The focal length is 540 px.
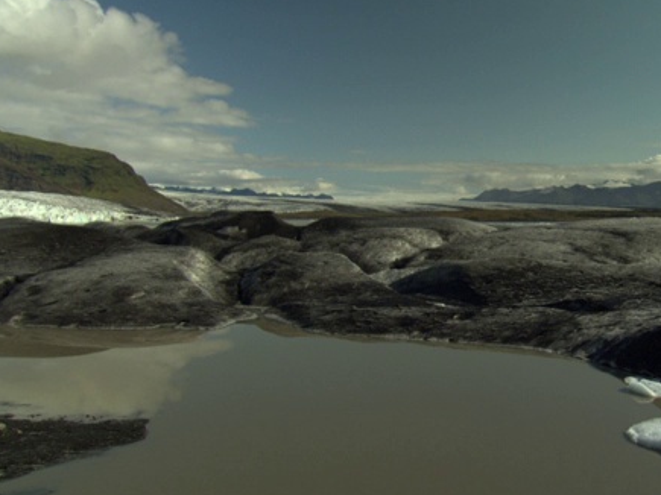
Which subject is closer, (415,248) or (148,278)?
(148,278)

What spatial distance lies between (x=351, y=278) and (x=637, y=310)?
1276cm

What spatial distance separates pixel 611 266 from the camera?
23.7 metres

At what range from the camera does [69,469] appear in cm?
827

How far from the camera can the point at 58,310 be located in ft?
70.8

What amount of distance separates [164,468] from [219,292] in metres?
18.3

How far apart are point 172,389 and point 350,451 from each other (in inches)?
210

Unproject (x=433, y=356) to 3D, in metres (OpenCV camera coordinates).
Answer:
(2.87, 3.01, 14.77)

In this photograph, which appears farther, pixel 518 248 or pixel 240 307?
pixel 518 248

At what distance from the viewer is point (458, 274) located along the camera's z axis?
2376 cm

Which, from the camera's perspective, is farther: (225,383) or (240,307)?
(240,307)

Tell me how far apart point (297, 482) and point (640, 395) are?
25.2ft

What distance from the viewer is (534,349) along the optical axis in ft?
49.8

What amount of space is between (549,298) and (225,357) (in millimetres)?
12749

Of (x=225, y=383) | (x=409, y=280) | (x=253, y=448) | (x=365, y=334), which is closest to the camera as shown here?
(x=253, y=448)

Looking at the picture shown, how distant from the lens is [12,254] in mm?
30448

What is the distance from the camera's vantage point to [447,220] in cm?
4063

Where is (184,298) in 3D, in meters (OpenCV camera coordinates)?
(-5.83, 2.06, 22.64)

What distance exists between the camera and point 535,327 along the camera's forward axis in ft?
54.8

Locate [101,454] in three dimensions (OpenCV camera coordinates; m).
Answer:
(-3.46, 3.16, 8.70)

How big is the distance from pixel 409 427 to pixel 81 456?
5145mm

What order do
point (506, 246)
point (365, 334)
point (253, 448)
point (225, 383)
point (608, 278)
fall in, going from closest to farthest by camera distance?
point (253, 448), point (225, 383), point (365, 334), point (608, 278), point (506, 246)

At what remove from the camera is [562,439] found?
8443 mm
